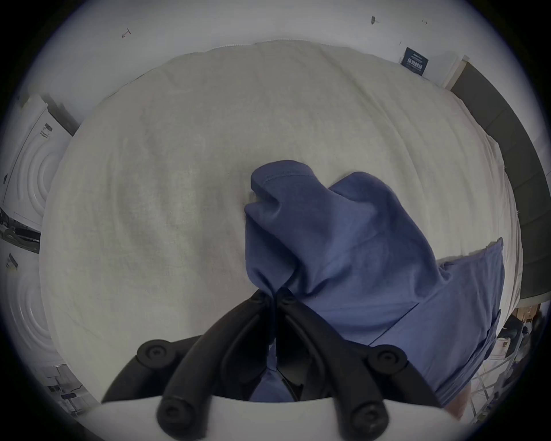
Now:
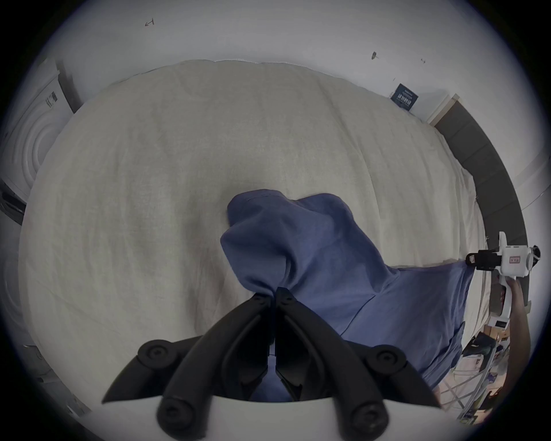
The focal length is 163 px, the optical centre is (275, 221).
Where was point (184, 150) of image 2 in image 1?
[173, 148]
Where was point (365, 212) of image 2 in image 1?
[407, 194]
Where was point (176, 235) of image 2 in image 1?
[171, 253]
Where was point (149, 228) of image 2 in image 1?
[143, 248]
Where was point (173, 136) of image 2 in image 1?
[162, 135]
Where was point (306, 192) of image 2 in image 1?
[332, 175]
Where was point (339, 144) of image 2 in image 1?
[361, 111]
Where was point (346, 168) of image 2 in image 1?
[376, 140]
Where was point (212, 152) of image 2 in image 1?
[205, 142]
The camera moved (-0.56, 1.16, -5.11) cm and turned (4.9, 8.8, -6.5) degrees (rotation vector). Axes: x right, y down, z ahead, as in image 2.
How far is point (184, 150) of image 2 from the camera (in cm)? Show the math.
In image 1: (173, 148)
Lens distortion: too large to triangulate
Depth by eye ≈ 20.0 cm
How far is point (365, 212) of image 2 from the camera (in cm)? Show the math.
In image 1: (407, 194)
Lens distortion: too large to triangulate
Depth by eye ≈ 21.6 cm
